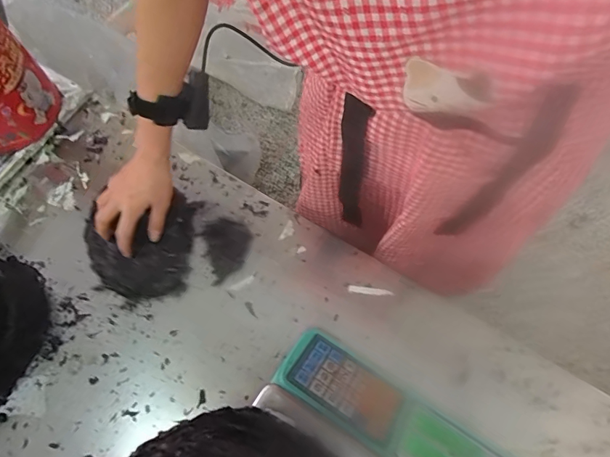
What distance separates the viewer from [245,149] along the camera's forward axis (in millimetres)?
1218

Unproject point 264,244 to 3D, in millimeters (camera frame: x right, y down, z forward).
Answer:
(-58, 22, 606)

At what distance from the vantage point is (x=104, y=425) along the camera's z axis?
520mm

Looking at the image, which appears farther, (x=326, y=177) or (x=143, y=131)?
(x=326, y=177)

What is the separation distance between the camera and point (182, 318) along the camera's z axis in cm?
56.9

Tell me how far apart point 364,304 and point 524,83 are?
38.4 centimetres

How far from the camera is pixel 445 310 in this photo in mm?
602

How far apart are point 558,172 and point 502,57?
243 mm

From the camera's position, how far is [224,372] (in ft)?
1.792

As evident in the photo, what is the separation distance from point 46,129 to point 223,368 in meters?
0.458

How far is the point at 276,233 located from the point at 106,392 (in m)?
0.297

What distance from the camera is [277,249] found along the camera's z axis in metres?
0.605

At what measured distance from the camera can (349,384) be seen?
489mm

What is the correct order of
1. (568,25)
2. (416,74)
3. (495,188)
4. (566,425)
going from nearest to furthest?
(568,25) < (416,74) < (495,188) < (566,425)

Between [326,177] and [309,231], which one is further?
[309,231]

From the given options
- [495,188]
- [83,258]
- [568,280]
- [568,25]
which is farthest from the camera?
[568,280]

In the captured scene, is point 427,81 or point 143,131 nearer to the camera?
point 427,81

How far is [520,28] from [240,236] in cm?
42.8

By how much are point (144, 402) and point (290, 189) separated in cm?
89.9

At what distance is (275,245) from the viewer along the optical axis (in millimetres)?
607

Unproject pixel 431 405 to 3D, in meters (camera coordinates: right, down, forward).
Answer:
(0.141, 0.200, 0.513)

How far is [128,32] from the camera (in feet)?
4.786

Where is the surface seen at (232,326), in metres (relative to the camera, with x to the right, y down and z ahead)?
(-0.097, 0.128, 0.568)
